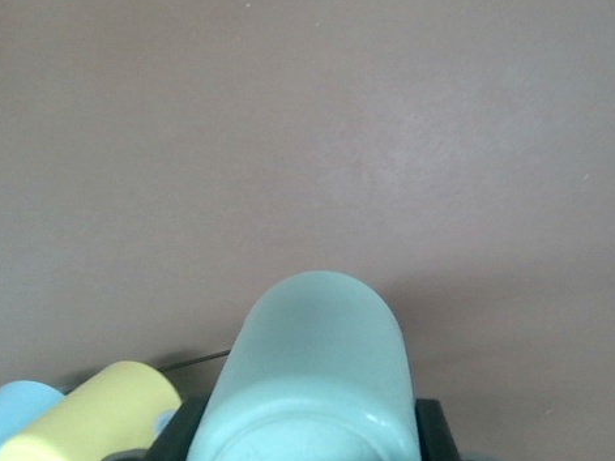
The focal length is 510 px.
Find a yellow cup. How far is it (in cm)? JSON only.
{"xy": [112, 413], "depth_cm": 30.3}
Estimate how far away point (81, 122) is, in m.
0.416
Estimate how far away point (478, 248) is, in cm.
37.7
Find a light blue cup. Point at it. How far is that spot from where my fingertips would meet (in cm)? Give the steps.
Where the fingertips would meet: pixel (316, 422), depth ≈ 16.4 cm
Light blue cup: pixel (303, 459), depth ≈ 12.0 cm
Forward = object depth − fingertip depth = 12.0 − 16.4 = -4.4 cm
Right of the fingertips ≈ 0.0 cm
Down from the fingertips ≈ -0.7 cm
Total distance = √(forward² + right² + down²) = √((-4.4)² + 0.0² + (-0.7)²) = 4.5 cm
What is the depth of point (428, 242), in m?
0.382
